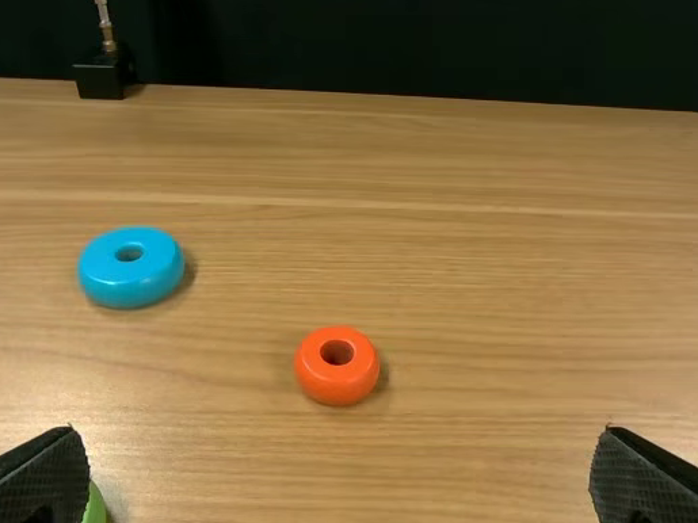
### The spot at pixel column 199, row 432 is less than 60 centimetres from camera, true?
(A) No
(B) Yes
(B)

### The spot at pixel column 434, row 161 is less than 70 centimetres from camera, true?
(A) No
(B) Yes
(B)

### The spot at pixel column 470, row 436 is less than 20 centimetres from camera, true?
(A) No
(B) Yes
(A)

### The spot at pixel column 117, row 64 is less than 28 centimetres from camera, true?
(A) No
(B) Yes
(A)

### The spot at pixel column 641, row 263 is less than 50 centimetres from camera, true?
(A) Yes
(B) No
(A)

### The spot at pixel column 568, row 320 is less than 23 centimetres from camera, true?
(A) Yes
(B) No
(B)

